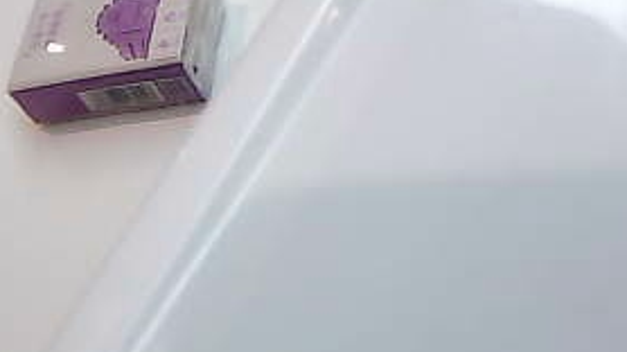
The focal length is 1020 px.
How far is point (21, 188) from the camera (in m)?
0.393
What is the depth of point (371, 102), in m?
0.347
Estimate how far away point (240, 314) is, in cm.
31.3
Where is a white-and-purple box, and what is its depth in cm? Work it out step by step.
Position in the image: (125, 41)
Edge pixels: (16, 60), (221, 28)
Span in pixels = sqrt((221 - 16)**2 + (60 - 28)**2) = 207 px
Real span ~ 8.1 cm
Distance = focal length * real span / span in pixels = 1020 * 8.1 / 207 = 39.9 cm
